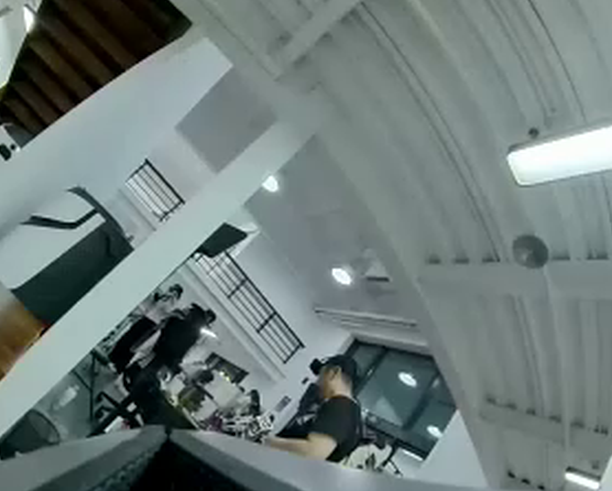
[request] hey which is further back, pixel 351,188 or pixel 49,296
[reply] Pixel 351,188
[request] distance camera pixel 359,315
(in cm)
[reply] ~886 cm
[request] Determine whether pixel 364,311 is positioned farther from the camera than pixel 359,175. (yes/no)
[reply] Yes
